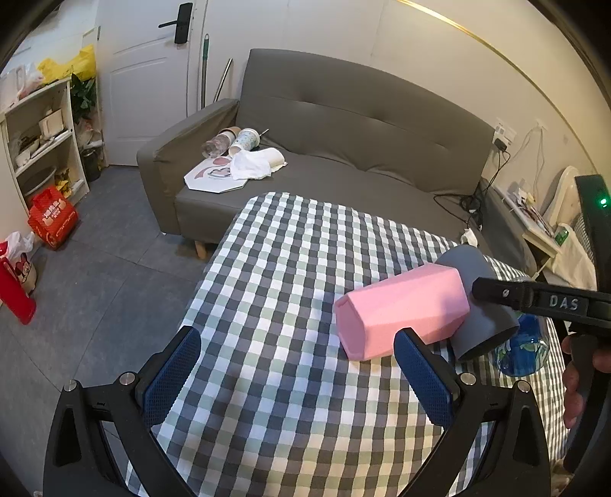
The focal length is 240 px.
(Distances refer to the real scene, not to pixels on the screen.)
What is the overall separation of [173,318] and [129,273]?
29.5 centimetres

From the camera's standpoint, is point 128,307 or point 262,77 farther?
point 262,77

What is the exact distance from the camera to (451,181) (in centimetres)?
85.5

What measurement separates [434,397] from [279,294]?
0.15 m

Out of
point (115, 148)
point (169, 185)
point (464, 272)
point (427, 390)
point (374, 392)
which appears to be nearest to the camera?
point (427, 390)

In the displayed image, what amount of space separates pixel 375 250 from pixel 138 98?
5.048 ft

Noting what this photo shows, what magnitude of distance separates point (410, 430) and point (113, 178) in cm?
181.6

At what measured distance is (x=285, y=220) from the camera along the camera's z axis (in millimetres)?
263

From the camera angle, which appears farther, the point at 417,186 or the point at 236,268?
the point at 417,186

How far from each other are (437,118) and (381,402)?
1.05 meters

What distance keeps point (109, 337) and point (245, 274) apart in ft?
2.46

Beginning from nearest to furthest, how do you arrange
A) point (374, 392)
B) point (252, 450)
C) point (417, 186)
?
1. point (252, 450)
2. point (374, 392)
3. point (417, 186)

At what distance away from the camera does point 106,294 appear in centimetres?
67.8

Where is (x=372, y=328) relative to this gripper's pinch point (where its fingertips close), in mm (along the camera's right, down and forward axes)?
(47, 6, 4)

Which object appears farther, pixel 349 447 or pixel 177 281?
pixel 177 281

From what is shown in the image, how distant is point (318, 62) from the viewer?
0.68 meters

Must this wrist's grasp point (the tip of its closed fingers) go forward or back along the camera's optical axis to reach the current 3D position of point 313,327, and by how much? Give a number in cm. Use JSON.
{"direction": "forward", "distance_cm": 5.0}

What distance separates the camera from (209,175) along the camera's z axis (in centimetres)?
68.5

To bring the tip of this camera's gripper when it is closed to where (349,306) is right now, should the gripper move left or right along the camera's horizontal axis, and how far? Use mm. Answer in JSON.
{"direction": "right", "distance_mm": 35}

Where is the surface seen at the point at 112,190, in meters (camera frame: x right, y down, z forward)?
(-1.148, -0.445, 1.082)

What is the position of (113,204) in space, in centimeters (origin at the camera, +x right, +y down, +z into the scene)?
(-102.9, -32.3, 100.2)

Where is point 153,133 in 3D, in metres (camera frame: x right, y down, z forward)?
(-0.863, -0.775, 1.070)

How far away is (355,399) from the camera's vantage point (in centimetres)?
14.4

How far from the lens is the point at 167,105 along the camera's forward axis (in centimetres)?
94.2

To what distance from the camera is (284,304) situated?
189 mm

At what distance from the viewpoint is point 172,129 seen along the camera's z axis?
60.6 cm

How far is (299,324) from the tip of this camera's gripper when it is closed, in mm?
52
